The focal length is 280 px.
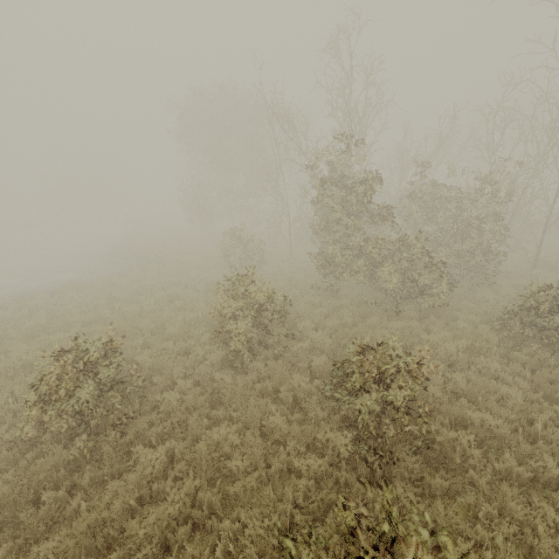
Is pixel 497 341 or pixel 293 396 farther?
pixel 497 341

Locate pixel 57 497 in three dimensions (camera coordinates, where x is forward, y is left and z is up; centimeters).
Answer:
(458, 364, -357)

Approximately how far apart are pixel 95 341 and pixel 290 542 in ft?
17.9

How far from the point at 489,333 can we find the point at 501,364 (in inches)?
53.4

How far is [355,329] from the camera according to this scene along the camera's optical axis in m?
9.48

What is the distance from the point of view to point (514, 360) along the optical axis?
7.12m

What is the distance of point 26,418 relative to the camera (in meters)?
5.48

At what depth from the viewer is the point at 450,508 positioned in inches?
162

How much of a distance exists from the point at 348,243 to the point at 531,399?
7267mm

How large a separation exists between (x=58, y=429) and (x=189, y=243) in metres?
23.0

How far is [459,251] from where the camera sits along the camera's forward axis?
1211 centimetres

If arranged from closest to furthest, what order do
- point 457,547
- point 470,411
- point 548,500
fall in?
point 457,547
point 548,500
point 470,411

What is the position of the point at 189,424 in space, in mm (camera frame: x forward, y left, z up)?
(5605, 1813, -2917)

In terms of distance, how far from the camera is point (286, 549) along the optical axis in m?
2.53

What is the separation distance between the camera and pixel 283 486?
4.81 m

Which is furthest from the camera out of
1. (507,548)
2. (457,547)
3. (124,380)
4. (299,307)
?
(299,307)

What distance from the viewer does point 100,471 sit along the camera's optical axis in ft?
16.3

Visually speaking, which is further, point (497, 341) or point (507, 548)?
point (497, 341)

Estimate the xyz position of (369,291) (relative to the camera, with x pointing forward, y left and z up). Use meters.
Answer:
(13.54, -4.34, -0.57)

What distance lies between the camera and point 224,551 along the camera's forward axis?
12.8 feet

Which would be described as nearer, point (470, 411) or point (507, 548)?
point (507, 548)
